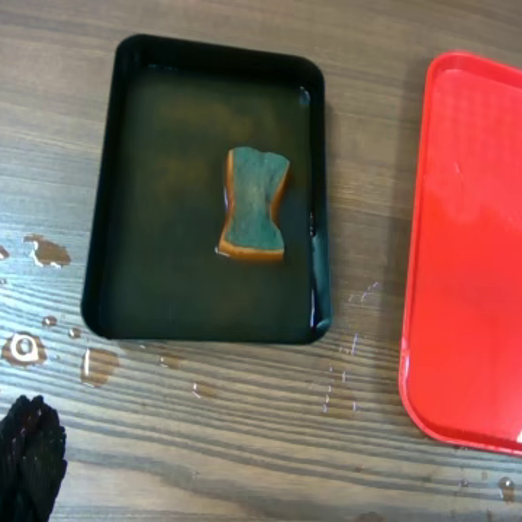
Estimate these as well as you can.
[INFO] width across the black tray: 18.8 cm
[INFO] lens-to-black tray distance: 43.8 cm
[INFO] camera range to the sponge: 39.8 cm
